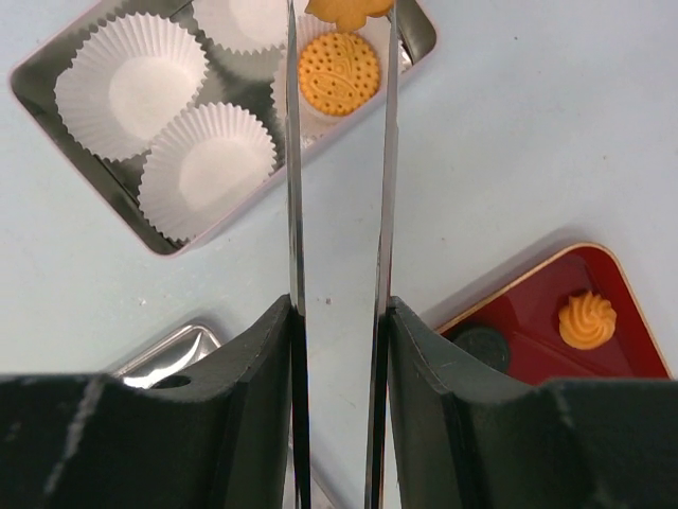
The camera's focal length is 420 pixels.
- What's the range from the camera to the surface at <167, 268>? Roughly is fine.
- The camera is 0.26m from the surface at <167, 268>.
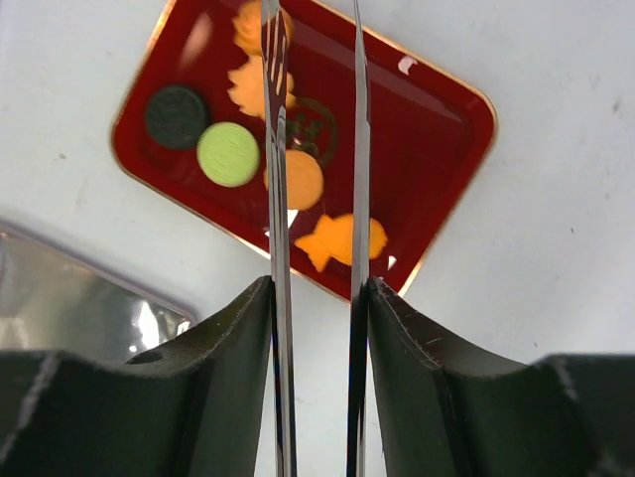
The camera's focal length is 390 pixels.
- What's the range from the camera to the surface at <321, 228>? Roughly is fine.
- The camera is 0.27m from the surface at <321, 228>.
